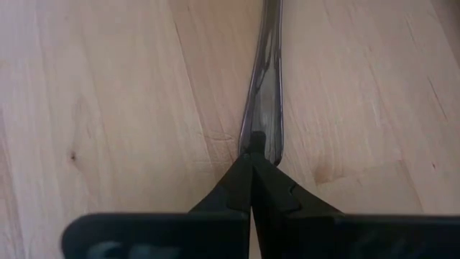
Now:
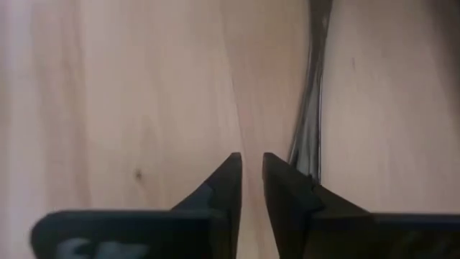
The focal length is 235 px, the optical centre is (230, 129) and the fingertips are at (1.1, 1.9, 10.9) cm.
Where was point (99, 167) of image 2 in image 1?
[25, 153]
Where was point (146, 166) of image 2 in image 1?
[82, 147]
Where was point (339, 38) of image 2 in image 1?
out of view
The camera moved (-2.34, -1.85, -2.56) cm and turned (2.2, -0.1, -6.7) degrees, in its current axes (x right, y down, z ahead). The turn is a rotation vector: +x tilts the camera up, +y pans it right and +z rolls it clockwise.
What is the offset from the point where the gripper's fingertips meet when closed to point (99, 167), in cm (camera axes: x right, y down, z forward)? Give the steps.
In image 1: (25, 153)
Lens distortion: small
Corrected for the turn = (25, 153) rotated by (-2.2, 0.1, 6.7) degrees = (23, 138)
Parallax in x = 23 − 99 = -76 px
Pixels from centre = 23 − 230 = -207 px
Depth = (focal length × move right − pixels from centre × move ahead) / parallax = (235 × (-2.34) − (-207) × (-2.56)) / (-76) = (-549.9 − 529.92) / (-76) = -1079.82 / (-76) = 14.2 cm
Right of the camera = (x − centre x) × depth / focal length = (99 − 230) × 14.2 / 235 = -7.9 cm
Down from the camera = (y − centre y) × depth / focal length = (167 − 129) × 14.2 / 235 = 2.3 cm
From the fingertips = (right, down, depth) − fingertips = (-7.9, 2.3, 14.2) − (1.1, 1.9, 10.9) = (-9.0, 0.4, 3.3) cm
Between the fingers? no
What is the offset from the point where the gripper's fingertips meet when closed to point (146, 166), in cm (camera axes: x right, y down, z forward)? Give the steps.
In image 1: (82, 147)
Lens distortion: small
Corrected for the turn = (82, 147) rotated by (-2.2, 0.1, 6.7) degrees = (81, 139)
Parallax in x = 81 − 146 = -65 px
Pixels from centre = 81 − 230 = -149 px
Depth = (focal length × move right − pixels from centre × move ahead) / parallax = (235 × (-2.34) − (-149) × (-2.56)) / (-65) = (-549.9 − 381.44) / (-65) = -931.34 / (-65) = 14.3 cm
Right of the camera = (x − centre x) × depth / focal length = (146 − 230) × 14.3 / 235 = -5.1 cm
Down from the camera = (y − centre y) × depth / focal length = (166 − 129) × 14.3 / 235 = 2.3 cm
From the fingertips = (right, down, depth) − fingertips = (-5.1, 2.3, 14.3) − (1.1, 1.9, 10.9) = (-6.2, 0.4, 3.4) cm
Between the fingers? no
